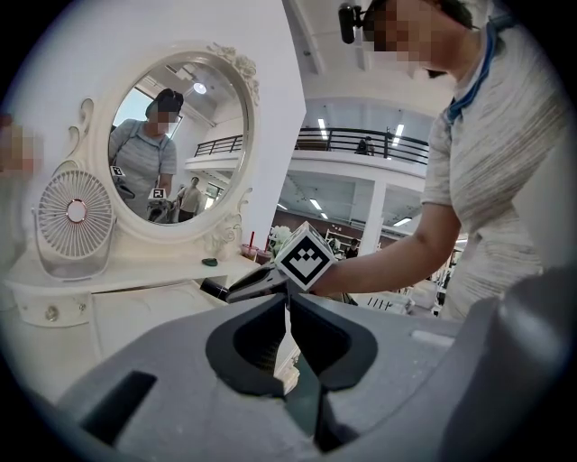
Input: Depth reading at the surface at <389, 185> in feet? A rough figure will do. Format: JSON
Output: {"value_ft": 7}
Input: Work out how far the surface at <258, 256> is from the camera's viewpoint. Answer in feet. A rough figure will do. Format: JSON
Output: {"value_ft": 2}
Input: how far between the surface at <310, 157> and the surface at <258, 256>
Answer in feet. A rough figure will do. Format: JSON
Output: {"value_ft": 9}
